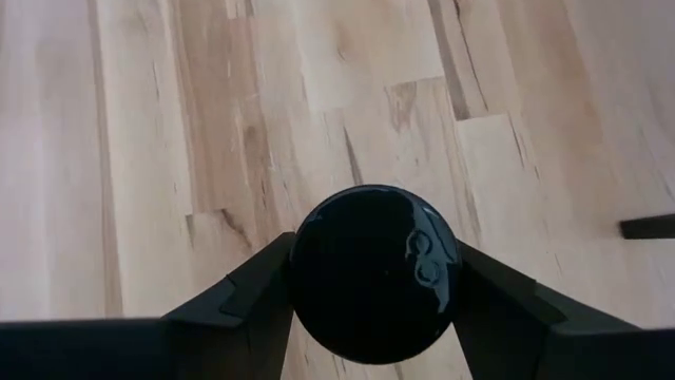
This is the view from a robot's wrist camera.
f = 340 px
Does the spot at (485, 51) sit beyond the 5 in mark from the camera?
yes
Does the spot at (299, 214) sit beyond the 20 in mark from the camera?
no
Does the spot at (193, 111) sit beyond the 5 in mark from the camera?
yes
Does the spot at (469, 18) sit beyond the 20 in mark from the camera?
no
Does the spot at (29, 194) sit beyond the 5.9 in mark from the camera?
yes
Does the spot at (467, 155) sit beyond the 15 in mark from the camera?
no
